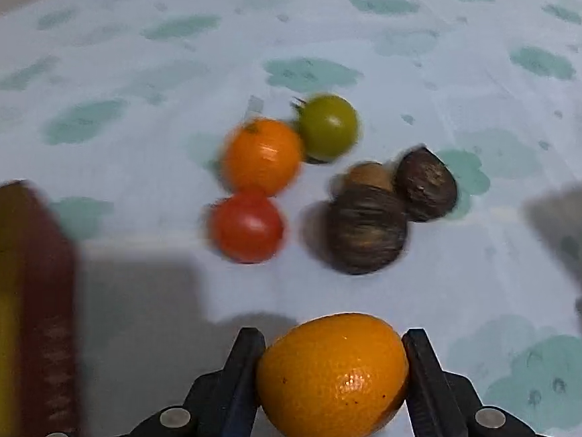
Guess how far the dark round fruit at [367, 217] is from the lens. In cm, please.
Approximately 17.3cm.
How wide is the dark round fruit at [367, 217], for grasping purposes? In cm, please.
3.6cm
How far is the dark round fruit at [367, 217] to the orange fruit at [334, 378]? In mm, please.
That's roughly 93mm.
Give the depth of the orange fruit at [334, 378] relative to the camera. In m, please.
0.090m, roughly.
